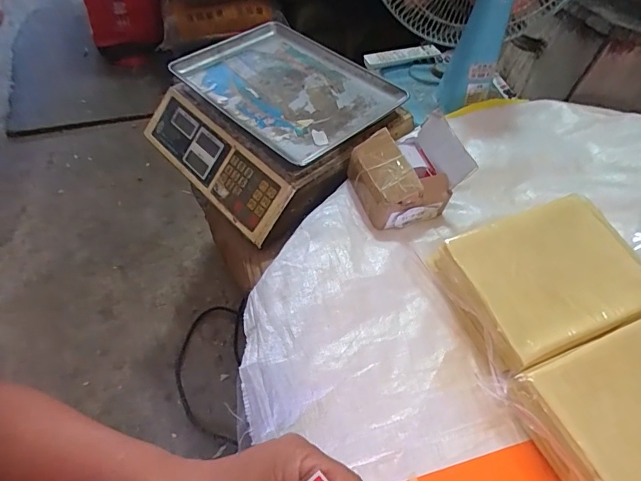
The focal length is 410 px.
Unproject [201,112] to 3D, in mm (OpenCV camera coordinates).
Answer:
(-188, -202, 652)

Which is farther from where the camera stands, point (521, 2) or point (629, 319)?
point (521, 2)

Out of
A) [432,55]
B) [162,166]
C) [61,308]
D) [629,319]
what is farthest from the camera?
[162,166]

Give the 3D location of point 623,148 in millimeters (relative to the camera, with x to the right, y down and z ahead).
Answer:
(464, -141, 634)

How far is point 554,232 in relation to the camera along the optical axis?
0.472m

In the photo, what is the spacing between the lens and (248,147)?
61.6cm

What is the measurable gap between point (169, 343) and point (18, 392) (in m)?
0.702

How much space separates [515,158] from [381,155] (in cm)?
23.6

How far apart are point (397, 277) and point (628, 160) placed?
1.390 feet

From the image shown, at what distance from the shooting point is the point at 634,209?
56.6 cm

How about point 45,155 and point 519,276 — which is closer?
point 519,276

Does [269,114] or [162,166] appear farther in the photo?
[162,166]

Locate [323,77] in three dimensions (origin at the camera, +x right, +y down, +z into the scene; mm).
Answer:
(5, -270, 682)

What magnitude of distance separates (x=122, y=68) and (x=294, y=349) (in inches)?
61.38

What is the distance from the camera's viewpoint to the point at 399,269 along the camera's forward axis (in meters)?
0.492

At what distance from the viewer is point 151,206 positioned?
1.237m

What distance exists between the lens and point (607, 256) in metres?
0.467

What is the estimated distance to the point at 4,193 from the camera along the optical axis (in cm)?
124.0

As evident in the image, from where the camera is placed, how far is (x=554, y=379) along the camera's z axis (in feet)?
1.304

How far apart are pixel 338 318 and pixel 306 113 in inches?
13.25

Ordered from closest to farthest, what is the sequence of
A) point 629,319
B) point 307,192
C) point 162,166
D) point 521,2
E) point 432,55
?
point 629,319 < point 307,192 < point 521,2 < point 432,55 < point 162,166

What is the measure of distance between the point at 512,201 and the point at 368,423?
37.7 cm

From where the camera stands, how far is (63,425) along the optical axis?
0.286 m
